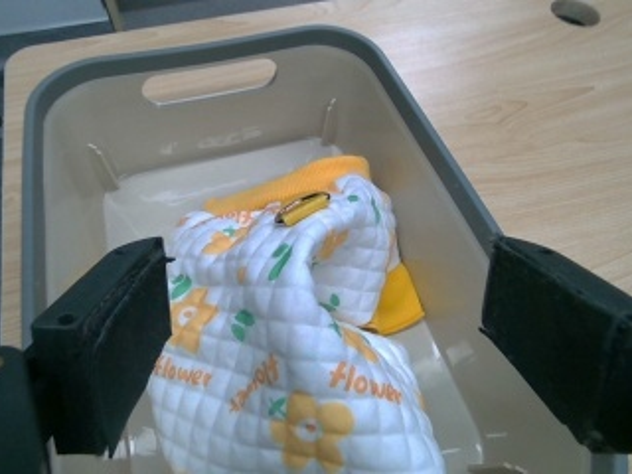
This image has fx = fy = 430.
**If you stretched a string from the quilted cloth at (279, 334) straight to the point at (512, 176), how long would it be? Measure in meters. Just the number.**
0.255

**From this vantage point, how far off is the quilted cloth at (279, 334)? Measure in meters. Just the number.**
0.144

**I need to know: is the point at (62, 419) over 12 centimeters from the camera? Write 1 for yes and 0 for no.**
0

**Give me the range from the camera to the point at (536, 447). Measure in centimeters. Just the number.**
19.1

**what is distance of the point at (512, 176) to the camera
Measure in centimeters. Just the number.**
32.9

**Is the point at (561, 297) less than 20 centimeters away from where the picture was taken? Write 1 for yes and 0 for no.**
1

